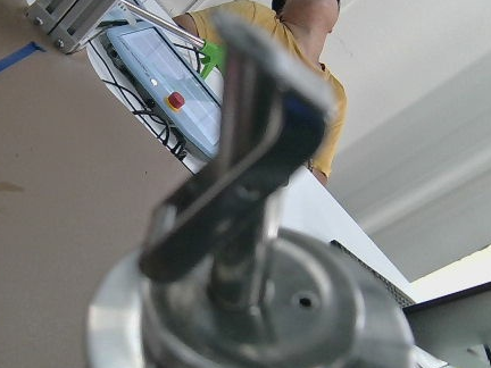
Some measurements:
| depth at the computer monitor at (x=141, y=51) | 96 centimetres. |
